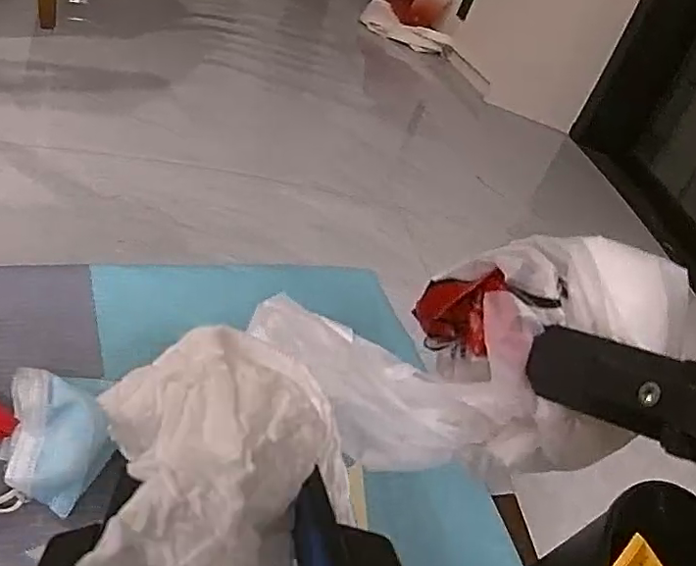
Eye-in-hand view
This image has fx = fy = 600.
Q: How far is the spot at pixel [538, 545] from where the picture was taken? Round it.
A: It's roughly 79 cm from the lens.
Q: Between the spot at pixel [447, 174] and the spot at pixel [289, 329], which is nearer the lens?
A: The spot at pixel [289, 329], by the look of it.
Q: Checking: how far is the spot at pixel [559, 86] from my camera right now? Round it.
A: Maybe 226 cm.
Q: Along the optical axis, what's the offset from the spot at pixel [522, 337] to the spot at pixel [196, 235]? Round it.
A: Approximately 83 cm.
Q: Distance from the spot at pixel [281, 535] to the spot at pixel [196, 235]? Round it.
A: They're about 92 cm apart.
